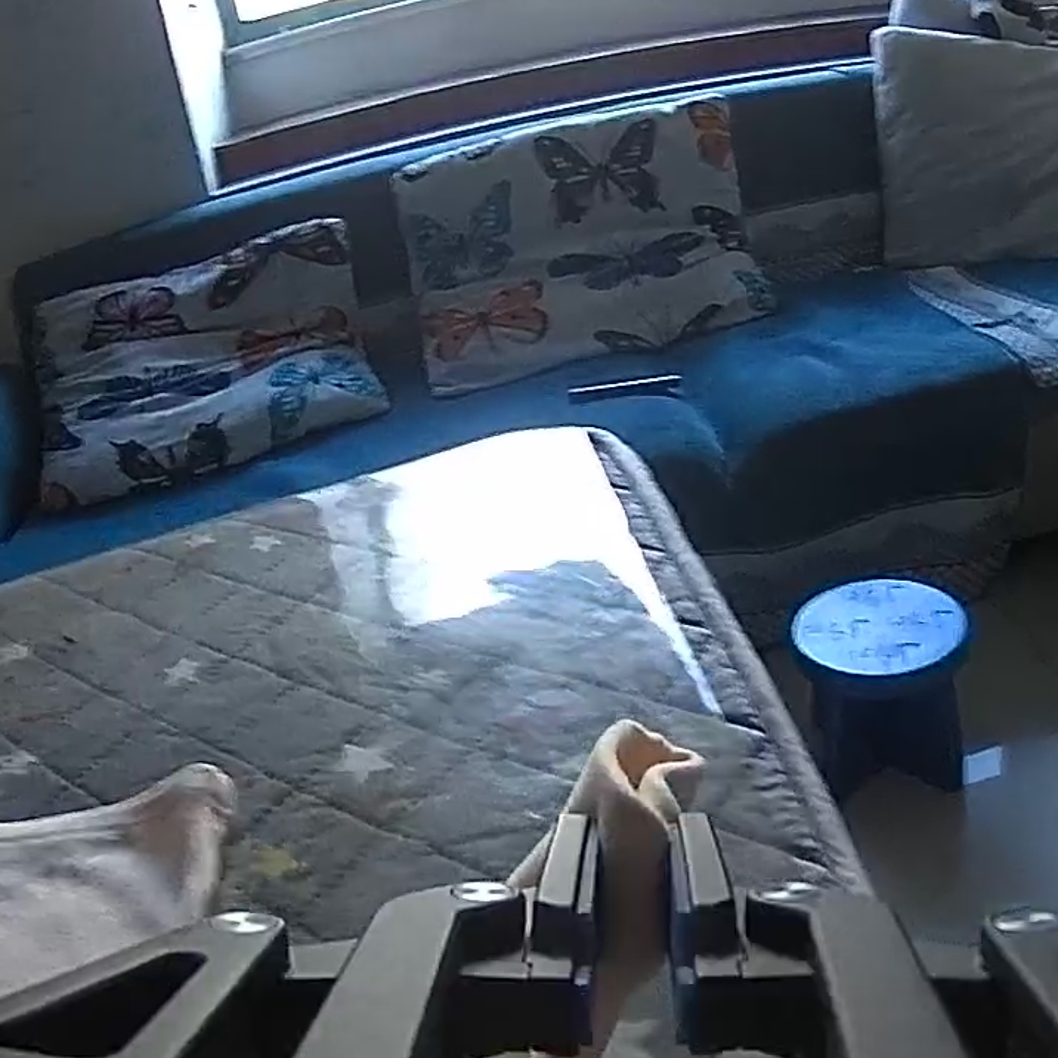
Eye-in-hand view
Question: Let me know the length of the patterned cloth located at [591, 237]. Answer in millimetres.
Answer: 595mm or so.

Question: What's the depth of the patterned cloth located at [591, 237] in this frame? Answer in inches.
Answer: Looks like 72.1in.

